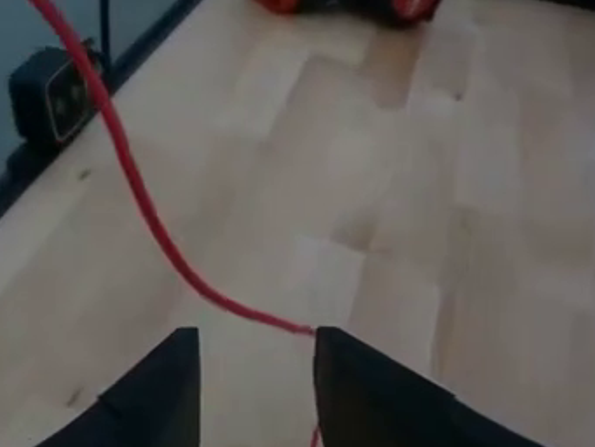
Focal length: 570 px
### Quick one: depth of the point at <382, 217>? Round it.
approximately 36 centimetres

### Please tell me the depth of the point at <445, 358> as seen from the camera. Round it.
approximately 30 centimetres

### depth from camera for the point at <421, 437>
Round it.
approximately 7 centimetres

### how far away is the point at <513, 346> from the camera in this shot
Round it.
approximately 31 centimetres

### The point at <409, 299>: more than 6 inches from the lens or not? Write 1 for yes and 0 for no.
1

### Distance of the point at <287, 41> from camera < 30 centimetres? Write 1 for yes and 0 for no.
0

